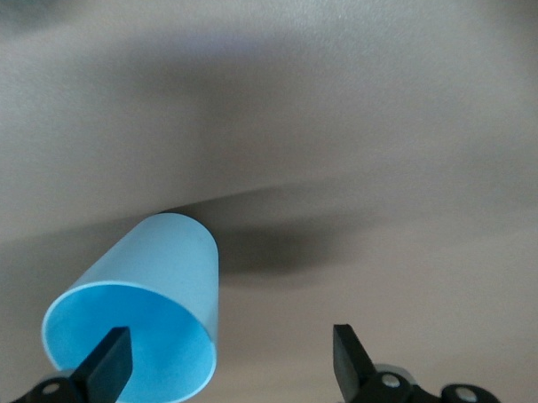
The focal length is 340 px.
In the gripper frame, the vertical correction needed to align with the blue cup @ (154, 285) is 0.029 meters up.
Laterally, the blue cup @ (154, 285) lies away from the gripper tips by 0.031 meters left.
